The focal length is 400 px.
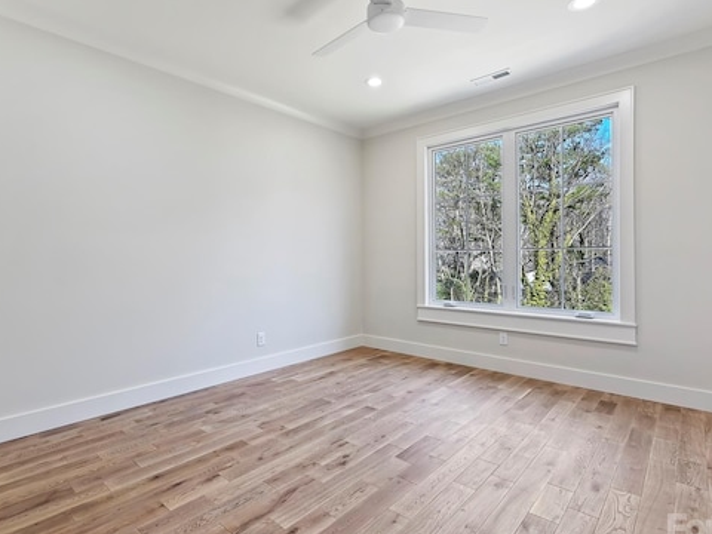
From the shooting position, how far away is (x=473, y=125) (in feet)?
13.9

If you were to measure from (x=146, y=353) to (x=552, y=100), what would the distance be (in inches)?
161

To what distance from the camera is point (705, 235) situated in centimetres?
299

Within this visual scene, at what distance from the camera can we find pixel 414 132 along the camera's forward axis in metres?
4.71

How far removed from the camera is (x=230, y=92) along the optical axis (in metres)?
3.73

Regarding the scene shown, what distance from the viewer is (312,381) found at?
3.65 metres

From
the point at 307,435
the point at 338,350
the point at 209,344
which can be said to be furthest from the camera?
the point at 338,350

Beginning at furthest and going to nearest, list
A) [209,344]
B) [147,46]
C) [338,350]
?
[338,350]
[209,344]
[147,46]

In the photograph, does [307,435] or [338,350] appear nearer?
[307,435]

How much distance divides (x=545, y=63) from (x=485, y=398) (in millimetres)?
2774

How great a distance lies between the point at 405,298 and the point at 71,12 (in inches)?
150

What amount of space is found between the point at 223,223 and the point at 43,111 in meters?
1.47

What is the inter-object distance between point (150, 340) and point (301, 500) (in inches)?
77.7

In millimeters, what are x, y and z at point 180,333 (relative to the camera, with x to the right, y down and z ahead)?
(-1490, 564, 3349)

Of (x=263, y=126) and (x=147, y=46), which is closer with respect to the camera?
(x=147, y=46)

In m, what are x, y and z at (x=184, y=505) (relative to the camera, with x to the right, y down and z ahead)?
(-0.80, 1.11, 1.81)

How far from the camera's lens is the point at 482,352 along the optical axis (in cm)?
413

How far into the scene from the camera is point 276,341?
4.13m

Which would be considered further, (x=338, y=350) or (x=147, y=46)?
(x=338, y=350)

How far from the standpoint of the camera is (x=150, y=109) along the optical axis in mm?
3205

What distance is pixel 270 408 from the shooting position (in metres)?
3.01

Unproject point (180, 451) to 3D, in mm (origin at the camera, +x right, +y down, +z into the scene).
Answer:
(-1053, 1107, 2336)

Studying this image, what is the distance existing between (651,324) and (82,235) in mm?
4314
